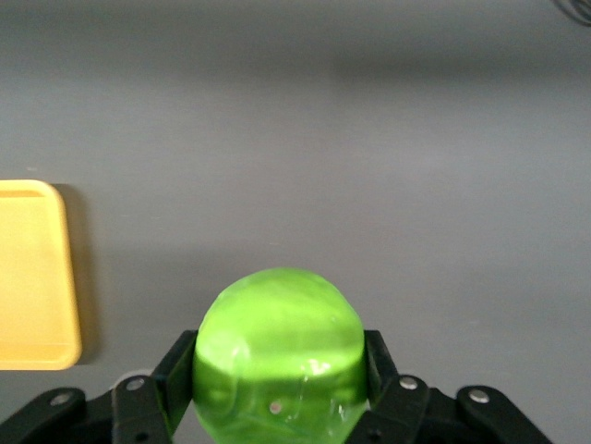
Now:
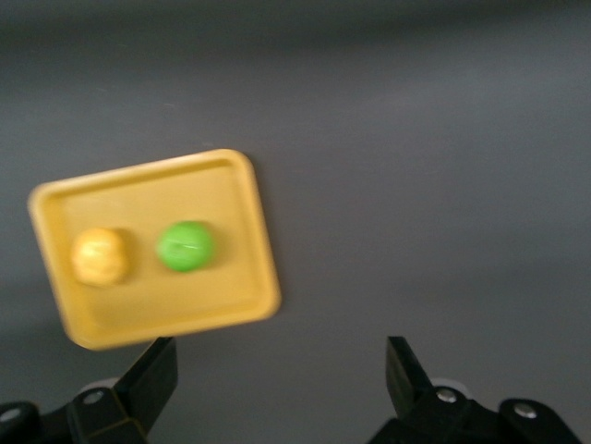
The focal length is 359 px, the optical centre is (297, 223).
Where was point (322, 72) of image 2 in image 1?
[163, 110]
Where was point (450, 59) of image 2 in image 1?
[310, 119]
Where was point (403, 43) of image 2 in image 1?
[257, 92]
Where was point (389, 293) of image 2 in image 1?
hidden
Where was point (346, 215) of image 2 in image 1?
[172, 272]
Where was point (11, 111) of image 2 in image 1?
out of view
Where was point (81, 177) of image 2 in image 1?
out of view
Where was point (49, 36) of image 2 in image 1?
out of view
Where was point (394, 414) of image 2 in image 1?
on the gripper
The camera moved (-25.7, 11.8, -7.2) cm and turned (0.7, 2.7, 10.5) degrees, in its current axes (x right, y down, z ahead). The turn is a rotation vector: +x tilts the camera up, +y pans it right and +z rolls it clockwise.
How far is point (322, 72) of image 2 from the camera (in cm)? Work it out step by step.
Match in image 1: (163, 110)
Lens distortion: small
Without the rotation = (163, 110) rotated by (-0.7, -2.7, -10.5) degrees = (126, 141)
Parallax in x = 126 - 322 = -196 px
Pixels from centre = 126 - 297 = -171 px
Depth = (focal length * move right - pixels from centre * move ahead) / parallax = (359 * (-25.7) - (-171) * (-7.2)) / (-196) = (-9226.3 - 1231.2) / (-196) = -10457.5 / (-196) = 53.4 cm
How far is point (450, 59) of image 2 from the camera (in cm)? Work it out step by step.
Match in image 1: (310, 119)
Lens distortion: small
Without the rotation = (310, 119) rotated by (-0.7, -2.7, -10.5) degrees = (274, 125)
Parallax in x = 274 - 450 = -176 px
Pixels from centre = 274 - 297 = -23 px
Depth = (focal length * move right - pixels from centre * move ahead) / parallax = (359 * (-25.7) - (-23) * (-7.2)) / (-176) = (-9226.3 - 165.6) / (-176) = -9391.9 / (-176) = 53.4 cm
